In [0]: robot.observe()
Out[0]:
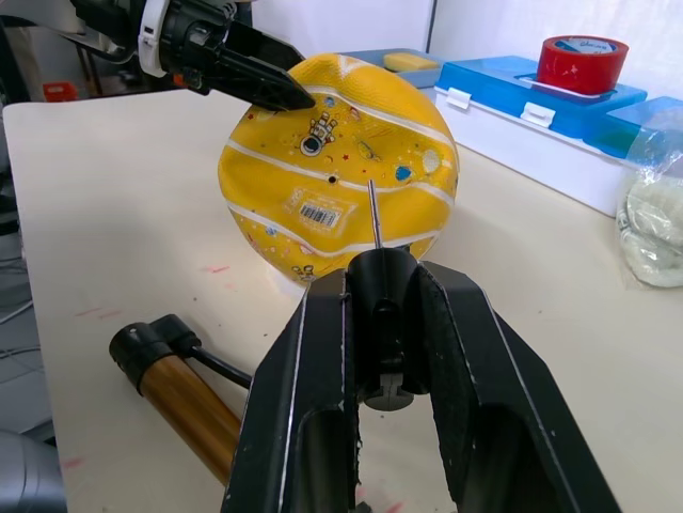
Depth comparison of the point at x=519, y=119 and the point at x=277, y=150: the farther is the point at x=519, y=119.
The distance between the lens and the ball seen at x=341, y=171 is 11.9 in.
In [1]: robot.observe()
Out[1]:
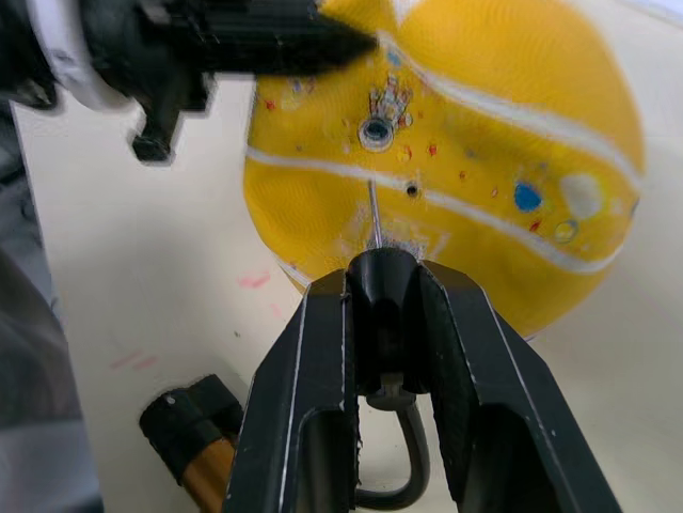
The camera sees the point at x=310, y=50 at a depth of 6.5 in.
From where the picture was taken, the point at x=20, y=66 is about 6.0 in away.
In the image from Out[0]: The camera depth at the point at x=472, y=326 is 2.7 in.
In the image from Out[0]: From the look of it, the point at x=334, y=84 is 11.1 in from the camera.
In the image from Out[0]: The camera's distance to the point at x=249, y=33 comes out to 11.7 in.
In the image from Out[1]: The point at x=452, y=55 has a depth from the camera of 5.5 in.
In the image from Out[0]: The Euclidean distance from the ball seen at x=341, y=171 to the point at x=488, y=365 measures 9.9 in.
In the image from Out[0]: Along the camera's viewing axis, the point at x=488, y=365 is 2.5 in out.
